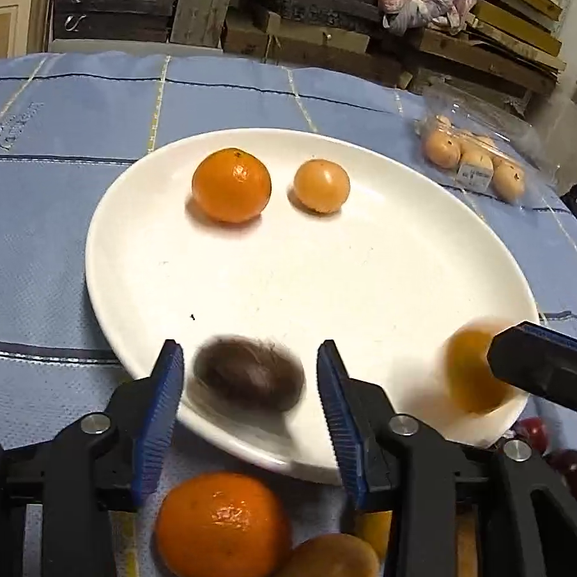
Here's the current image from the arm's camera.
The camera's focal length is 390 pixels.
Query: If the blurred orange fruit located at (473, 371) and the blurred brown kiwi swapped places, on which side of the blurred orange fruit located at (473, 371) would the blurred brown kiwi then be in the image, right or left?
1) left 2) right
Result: 2
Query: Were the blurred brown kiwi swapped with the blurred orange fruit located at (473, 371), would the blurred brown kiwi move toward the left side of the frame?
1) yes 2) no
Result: 2
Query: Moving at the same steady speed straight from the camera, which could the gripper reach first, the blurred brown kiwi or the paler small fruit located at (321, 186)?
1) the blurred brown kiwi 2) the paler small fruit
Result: 1
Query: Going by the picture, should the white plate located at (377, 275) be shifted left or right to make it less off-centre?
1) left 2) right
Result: 1
